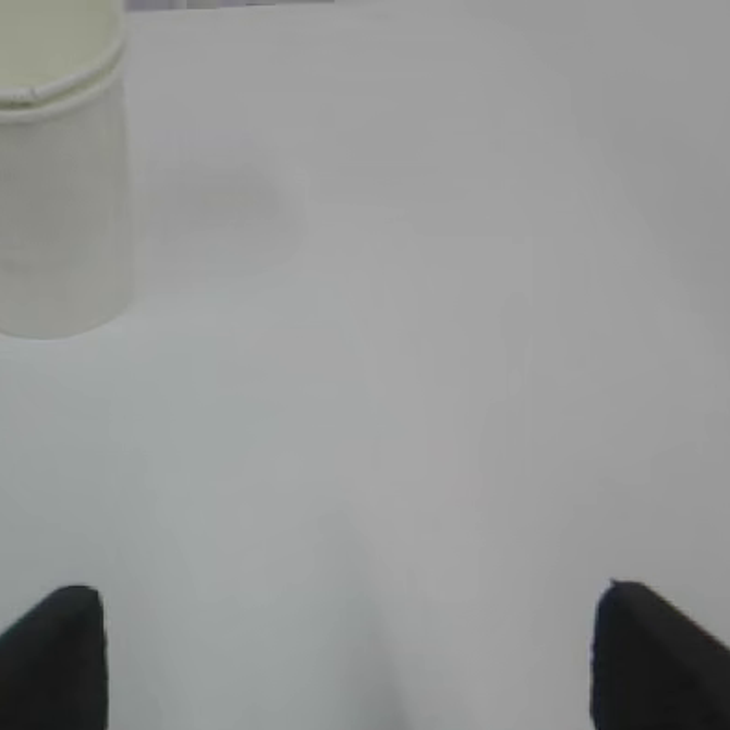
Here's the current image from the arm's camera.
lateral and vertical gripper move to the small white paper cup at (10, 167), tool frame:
left 9 cm, up 5 cm
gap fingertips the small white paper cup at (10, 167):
17 cm
